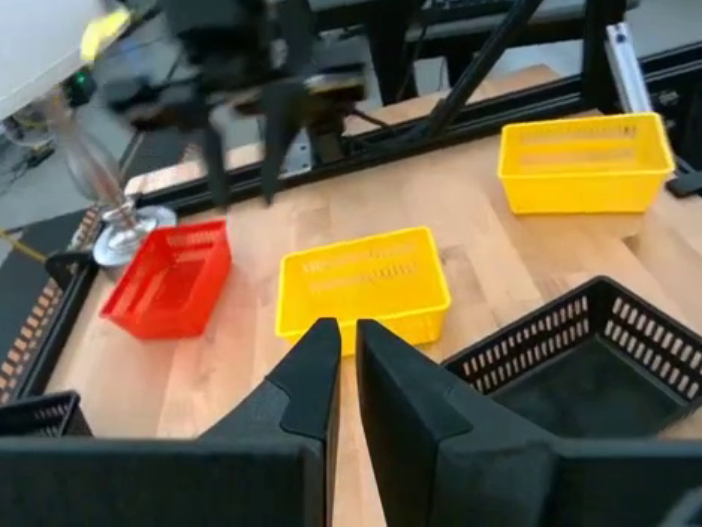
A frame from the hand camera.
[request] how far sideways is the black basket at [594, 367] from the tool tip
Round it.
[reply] That's 9 inches to the right.
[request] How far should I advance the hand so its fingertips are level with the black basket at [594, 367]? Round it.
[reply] About 9 inches.
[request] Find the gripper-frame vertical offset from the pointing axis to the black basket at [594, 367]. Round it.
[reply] Shift 6 inches down.
